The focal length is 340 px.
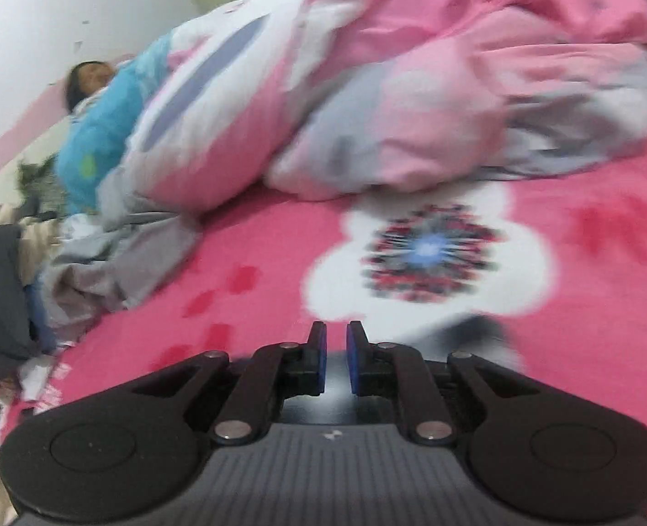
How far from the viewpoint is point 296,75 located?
0.380 m

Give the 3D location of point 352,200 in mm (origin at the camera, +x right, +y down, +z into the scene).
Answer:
(36, -78, 422)

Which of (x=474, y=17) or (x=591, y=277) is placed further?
(x=474, y=17)

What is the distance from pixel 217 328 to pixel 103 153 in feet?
1.549

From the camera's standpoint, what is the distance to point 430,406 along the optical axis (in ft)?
0.209

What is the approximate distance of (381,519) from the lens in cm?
3.8

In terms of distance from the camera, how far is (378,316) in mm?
290

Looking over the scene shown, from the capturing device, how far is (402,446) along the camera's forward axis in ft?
0.176

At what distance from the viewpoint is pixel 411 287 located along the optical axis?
29.6 centimetres

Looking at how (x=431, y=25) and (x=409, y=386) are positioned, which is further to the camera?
(x=431, y=25)

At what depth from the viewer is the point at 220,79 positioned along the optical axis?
0.393 metres

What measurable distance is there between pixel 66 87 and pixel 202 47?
0.990 m

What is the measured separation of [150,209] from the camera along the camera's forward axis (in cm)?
47.9

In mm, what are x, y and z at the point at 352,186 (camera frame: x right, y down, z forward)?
(33, -87, 380)

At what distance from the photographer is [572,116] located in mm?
276

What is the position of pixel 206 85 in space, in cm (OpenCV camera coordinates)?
(-16.1, -24.0, 40.0)

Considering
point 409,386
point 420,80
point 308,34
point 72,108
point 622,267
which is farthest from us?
point 72,108

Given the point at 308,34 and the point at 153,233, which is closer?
the point at 308,34

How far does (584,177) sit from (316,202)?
1.119 feet

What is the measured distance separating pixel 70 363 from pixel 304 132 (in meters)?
0.535

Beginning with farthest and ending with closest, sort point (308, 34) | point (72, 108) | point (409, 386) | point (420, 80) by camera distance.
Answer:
point (72, 108)
point (308, 34)
point (420, 80)
point (409, 386)

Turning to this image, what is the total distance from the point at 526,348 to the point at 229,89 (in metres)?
0.433

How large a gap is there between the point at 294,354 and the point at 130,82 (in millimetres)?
691
